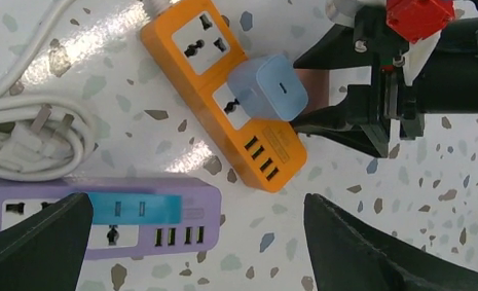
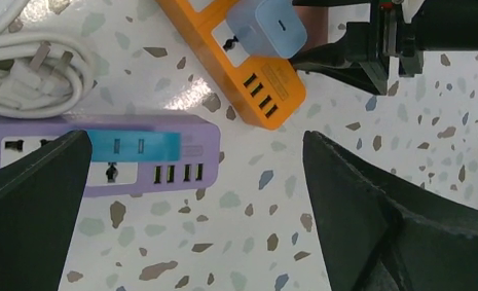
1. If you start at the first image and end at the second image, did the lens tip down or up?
down
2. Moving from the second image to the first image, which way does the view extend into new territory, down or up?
up
